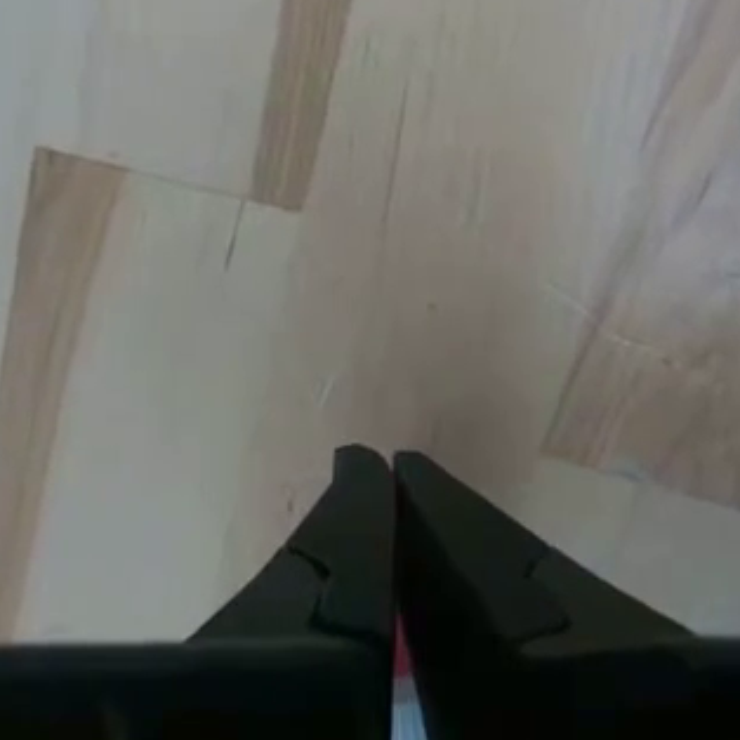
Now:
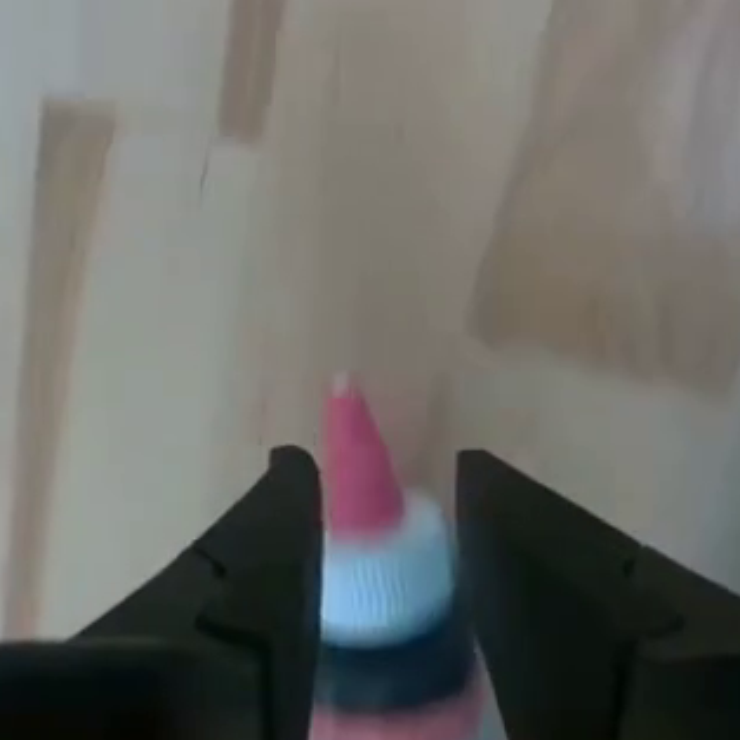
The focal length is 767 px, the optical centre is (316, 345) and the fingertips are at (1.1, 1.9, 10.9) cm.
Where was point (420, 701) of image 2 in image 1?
out of view
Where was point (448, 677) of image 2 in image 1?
out of view
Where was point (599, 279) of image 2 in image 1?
[711, 385]
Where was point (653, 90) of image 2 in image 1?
out of view
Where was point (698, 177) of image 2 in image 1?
out of view
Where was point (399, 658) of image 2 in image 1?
out of view
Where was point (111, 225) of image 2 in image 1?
[113, 299]
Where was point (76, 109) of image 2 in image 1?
[77, 160]
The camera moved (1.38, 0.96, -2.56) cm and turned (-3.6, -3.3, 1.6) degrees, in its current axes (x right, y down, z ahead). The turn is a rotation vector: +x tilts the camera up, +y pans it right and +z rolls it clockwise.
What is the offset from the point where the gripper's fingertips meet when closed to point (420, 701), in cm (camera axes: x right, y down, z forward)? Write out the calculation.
Same point in image 1: out of view, so can't triangulate
Depth ~ 12.0 cm
Right of the camera = (x - centre x) * depth / focal length = (420 - 316) * 12.0 / 767 = 1.6 cm
Down from the camera = (y - centre y) * depth / focal length = (701 - 345) * 12.0 / 767 = 5.6 cm
From the fingertips = (right, down, depth) - fingertips = (1.6, 5.6, 12.0) - (1.1, 1.9, 10.9) = (0.5, 3.7, 1.1) cm
If I closed now, would that point be between the fingertips? no
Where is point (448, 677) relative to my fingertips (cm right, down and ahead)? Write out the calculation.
Same point in image 1: out of view, so can't triangulate
Depth ~ 12.3 cm
Right of the camera = (x - centre x) * depth / focal length = (448 - 316) * 12.3 / 767 = 2.1 cm
Down from the camera = (y - centre y) * depth / focal length = (677 - 345) * 12.3 / 767 = 5.3 cm
From the fingertips = (right, down, depth) - fingertips = (2.1, 5.3, 12.3) - (1.1, 1.9, 10.9) = (1.0, 3.4, 1.4) cm
If I closed now, would that point be between the fingertips? no
